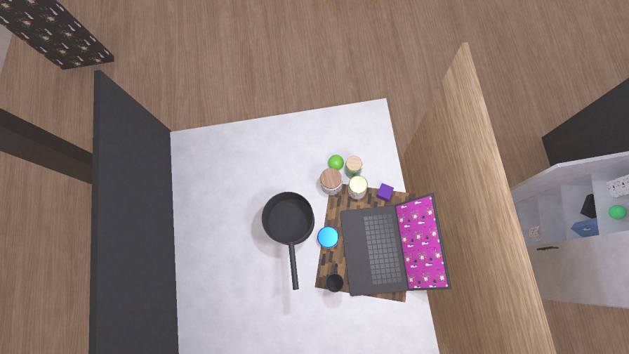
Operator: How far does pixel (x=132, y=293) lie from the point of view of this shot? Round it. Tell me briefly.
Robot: The depth is 1.2 m.
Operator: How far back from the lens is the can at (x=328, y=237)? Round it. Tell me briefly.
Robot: 1.5 m, roughly.
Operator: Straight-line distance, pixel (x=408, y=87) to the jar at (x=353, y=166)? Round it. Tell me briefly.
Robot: It comes to 1.5 m.
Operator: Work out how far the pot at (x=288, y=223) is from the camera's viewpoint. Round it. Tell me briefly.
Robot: Somewhere near 1.5 m.
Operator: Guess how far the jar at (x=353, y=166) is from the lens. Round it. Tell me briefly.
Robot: About 1.4 m.
